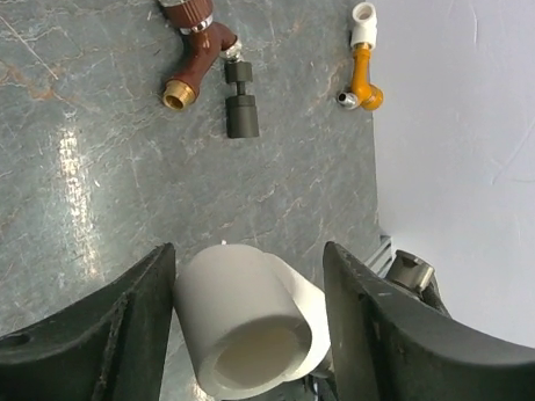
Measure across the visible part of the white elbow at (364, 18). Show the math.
Real size ≈ 6.2 cm
Opposite edges: (363, 43), (365, 1)
Size in the image = √((365 − 363)² + (43 − 1)²) = 42 px
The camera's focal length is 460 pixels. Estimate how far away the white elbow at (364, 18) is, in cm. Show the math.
Distance from the camera = focal length × real size ÷ size in the image = 460 × 6.2 ÷ 42 = 67.9 cm
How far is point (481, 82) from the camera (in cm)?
73.6
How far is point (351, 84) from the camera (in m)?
0.693
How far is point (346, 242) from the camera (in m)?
0.706
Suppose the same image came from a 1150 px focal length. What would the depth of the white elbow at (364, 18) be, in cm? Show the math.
Distance from the camera = focal length × real size ÷ size in the image = 1150 × 6.2 ÷ 42 = 169.8 cm
